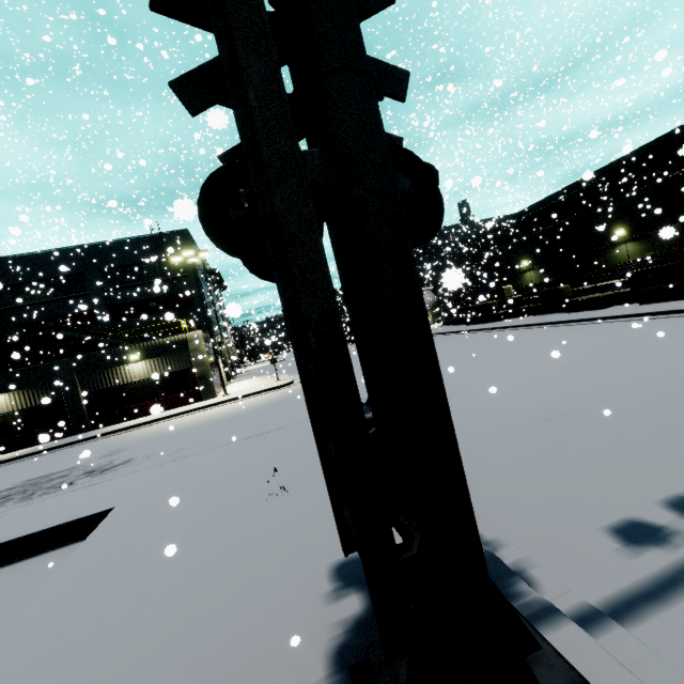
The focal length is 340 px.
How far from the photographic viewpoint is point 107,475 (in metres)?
11.1

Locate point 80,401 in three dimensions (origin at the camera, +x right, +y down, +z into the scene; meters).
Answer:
(-16.96, 3.85, 22.20)

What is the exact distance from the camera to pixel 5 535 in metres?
7.11

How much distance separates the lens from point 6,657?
3.57 m

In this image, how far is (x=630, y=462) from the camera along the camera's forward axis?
4801 mm

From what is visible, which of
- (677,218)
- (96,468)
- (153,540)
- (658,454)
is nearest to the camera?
(658,454)

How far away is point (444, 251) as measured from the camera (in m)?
55.8

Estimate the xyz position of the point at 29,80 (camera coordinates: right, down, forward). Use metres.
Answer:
(-5.92, -4.95, 6.48)

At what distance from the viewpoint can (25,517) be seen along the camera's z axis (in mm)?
7980

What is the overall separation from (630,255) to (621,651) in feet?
87.1

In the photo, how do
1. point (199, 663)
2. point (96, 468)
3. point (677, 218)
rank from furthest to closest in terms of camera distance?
1. point (677, 218)
2. point (96, 468)
3. point (199, 663)

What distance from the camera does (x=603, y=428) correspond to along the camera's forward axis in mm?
6008

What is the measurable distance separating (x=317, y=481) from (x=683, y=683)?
4.67 metres

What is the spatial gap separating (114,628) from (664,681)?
4.74m

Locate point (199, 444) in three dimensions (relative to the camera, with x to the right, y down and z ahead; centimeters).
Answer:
(-514, 367, 1231)

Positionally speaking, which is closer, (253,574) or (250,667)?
(250,667)

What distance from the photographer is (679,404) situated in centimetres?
624

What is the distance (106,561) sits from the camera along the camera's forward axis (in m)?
5.05

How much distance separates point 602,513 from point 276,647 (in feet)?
12.3

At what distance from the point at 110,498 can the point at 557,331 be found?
65.3 ft

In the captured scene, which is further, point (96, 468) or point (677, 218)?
point (677, 218)

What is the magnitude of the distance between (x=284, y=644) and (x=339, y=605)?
551 millimetres

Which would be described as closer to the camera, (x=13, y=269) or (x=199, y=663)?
(x=199, y=663)
